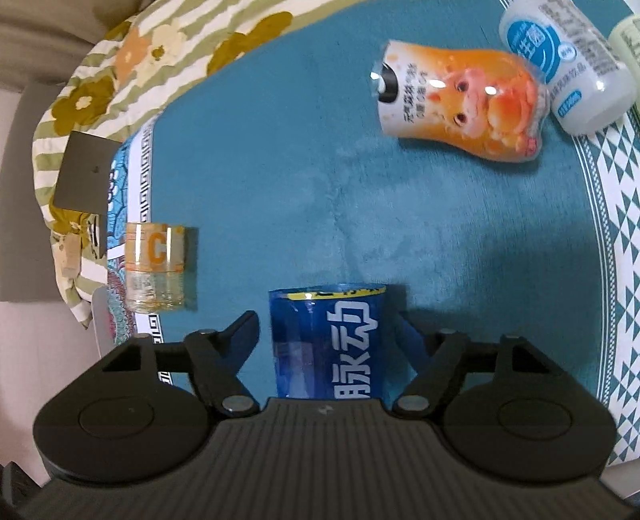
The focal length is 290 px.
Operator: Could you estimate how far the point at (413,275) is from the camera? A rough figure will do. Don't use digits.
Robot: Eighteen centimetres
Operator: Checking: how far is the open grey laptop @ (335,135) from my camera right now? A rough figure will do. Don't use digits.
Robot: Not visible
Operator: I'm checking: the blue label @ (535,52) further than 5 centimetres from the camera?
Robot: Yes
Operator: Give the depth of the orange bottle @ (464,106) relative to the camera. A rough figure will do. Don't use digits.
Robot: Eleven centimetres
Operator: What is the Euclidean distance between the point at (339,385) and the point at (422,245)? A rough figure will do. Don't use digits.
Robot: Ten centimetres
